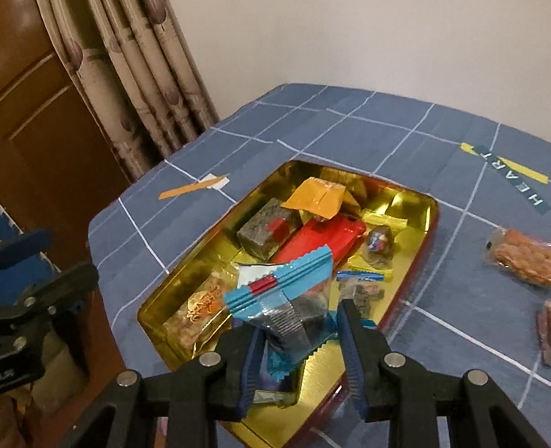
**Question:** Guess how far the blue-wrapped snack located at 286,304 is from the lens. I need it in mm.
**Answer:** 93

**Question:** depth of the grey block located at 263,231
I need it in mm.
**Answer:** 276

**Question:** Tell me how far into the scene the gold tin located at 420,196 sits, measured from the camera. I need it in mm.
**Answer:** 218

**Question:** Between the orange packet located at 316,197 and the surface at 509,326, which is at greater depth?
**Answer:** orange packet located at 316,197

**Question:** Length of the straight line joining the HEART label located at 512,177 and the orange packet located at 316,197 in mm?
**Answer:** 255

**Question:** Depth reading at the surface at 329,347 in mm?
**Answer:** 205

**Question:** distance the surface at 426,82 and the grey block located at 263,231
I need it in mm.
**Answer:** 394

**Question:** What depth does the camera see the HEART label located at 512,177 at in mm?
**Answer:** 252

